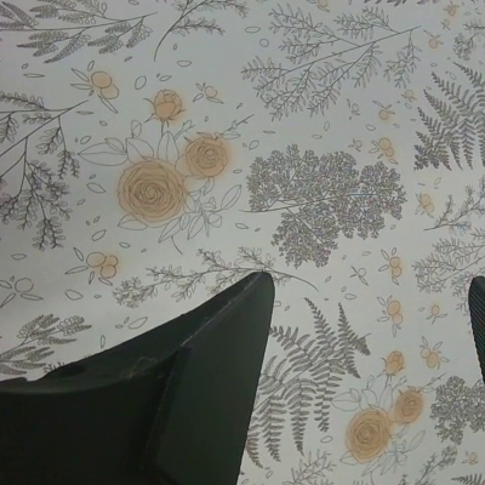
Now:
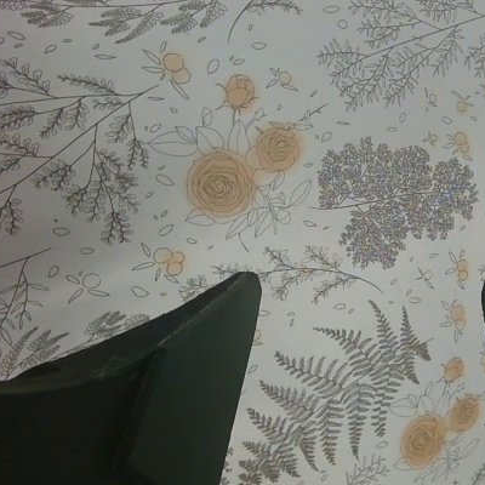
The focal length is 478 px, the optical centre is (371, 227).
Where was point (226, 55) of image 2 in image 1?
[152, 72]
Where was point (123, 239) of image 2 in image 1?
[55, 244]
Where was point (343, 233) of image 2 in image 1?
[275, 234]
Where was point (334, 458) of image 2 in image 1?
[278, 455]
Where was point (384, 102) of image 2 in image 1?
[309, 112]
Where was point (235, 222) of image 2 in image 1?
[168, 226]
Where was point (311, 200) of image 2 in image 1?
[241, 204]
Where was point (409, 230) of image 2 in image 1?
[340, 230]
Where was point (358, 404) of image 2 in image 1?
[299, 399]
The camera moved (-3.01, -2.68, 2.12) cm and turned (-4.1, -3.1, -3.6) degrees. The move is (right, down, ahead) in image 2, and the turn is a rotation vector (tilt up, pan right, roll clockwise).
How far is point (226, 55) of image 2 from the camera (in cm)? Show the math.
Match in image 1: (152, 72)
Lens distortion: small
Without the rotation = (152, 72) rotated by (4.1, 3.1, 3.6) degrees = (188, 24)
Parallax in x = 188 - 226 = -38 px
Pixels from centre = 188 - 371 = -183 px
Depth = (focal length · move right - pixels from centre · move ahead) / parallax = (478 · (-3.01) - (-183) · 2.12) / (-38) = (-1438.78 - (-387.96)) / (-38) = -1050.82 / (-38) = 27.7 cm
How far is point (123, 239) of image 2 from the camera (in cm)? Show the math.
Match in image 1: (55, 244)
Lens distortion: small
Without the rotation = (55, 244) rotated by (4.1, 3.1, 3.6) degrees = (91, 191)
Parallax in y = 191 - 239 = -48 px
Pixels from centre = 191 - 227 = -36 px
Depth = (focal length · move down - pixels from centre · move ahead) / parallax = (478 · (-2.68) - (-36) · 2.12) / (-48) = (-1281.04 - (-76.32)) / (-48) = -1204.72 / (-48) = 25.1 cm
